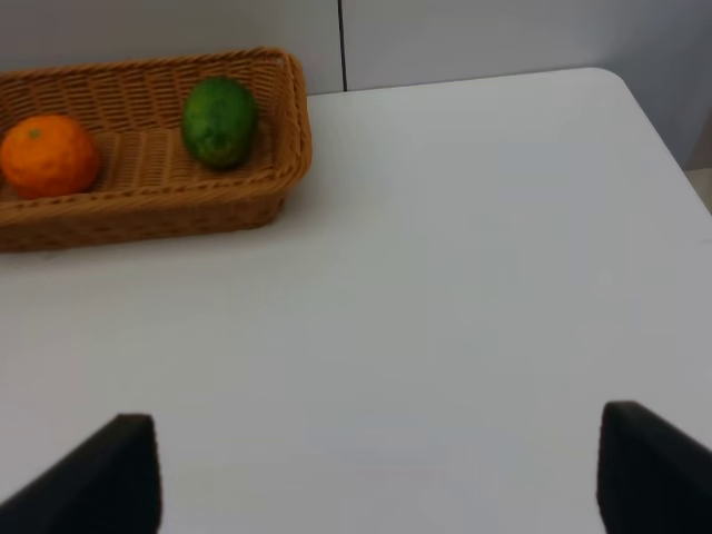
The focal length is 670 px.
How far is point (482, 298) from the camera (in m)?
0.44
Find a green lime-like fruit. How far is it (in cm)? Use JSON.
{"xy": [218, 127], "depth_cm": 49.0}
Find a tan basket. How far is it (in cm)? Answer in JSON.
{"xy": [151, 191], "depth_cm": 44.7}
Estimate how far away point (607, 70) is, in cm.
62.7
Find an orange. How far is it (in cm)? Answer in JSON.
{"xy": [50, 158], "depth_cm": 48.0}
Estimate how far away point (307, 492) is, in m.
0.36
